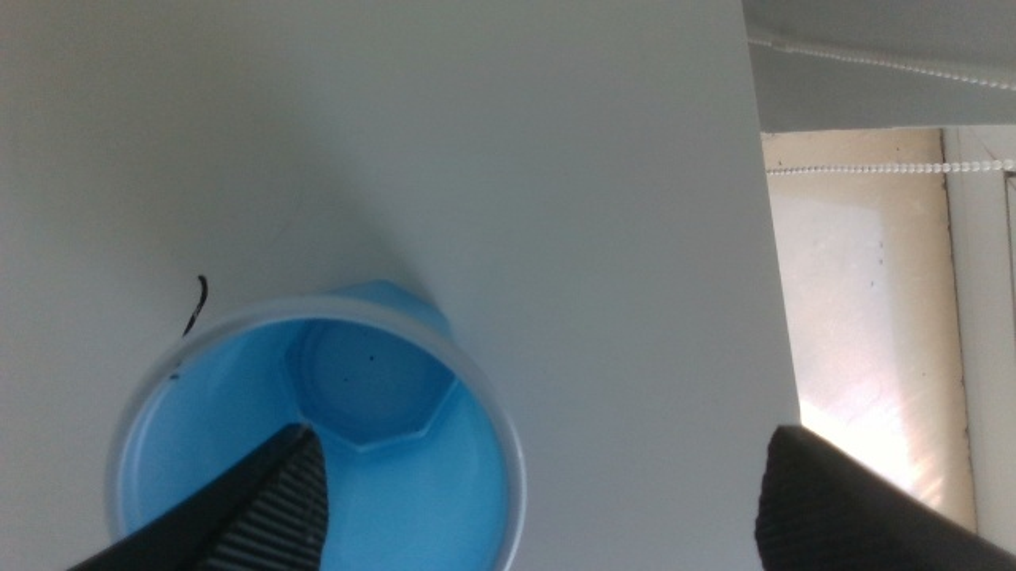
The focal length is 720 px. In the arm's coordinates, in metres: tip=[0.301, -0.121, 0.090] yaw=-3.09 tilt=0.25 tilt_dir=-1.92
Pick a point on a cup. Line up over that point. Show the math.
Cup: at (381, 475)
Where the gripper would land: (498, 367)
Error right in the picture ≈ -0.032 m
Error up in the picture ≈ -0.025 m
Picture right, in the arm's axes = (cos(yaw), sin(yaw)) = (cos(-3.09), sin(-3.09)) = (-0.999, -0.052)
Picture up, in the arm's axes = (-sin(yaw), cos(yaw)) = (0.052, -0.999)
Move = error right · picture right + error up · picture up = -0.032 · (-0.999, -0.052) + (-0.025) · (0.052, -0.999) = (0.031, 0.027) m
Target = tip + move = (0.301, -0.121) + (0.031, 0.027) = (0.332, -0.094) m
Distance to move = √(0.031² + 0.027²) = 0.041 m
Lined up before the move (within 0.02 m)? 0.041 ≥ 0.02, so no
